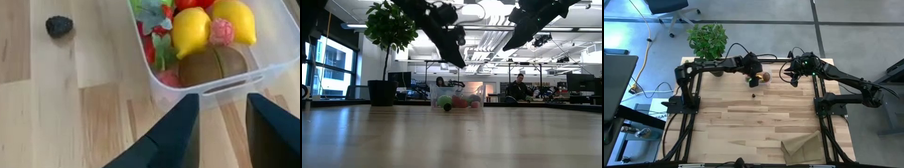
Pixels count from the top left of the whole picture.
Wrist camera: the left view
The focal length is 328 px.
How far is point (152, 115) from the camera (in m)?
0.316
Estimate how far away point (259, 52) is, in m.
0.358
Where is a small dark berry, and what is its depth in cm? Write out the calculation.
Pixel: (57, 25)
Edge pixels: (45, 27), (72, 27)
Apparent size = 72 - 45 = 27 px
Real size ~ 2.6 cm
Depth = focal length * real size / apparent size = 328 * 2.6 / 27 = 31.6 cm
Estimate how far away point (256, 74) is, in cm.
28.5
